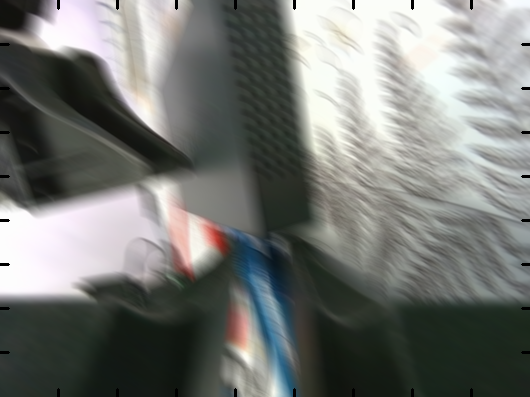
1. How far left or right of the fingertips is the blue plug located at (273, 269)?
Right: 0.5cm
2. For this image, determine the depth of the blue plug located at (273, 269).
About 14.5cm
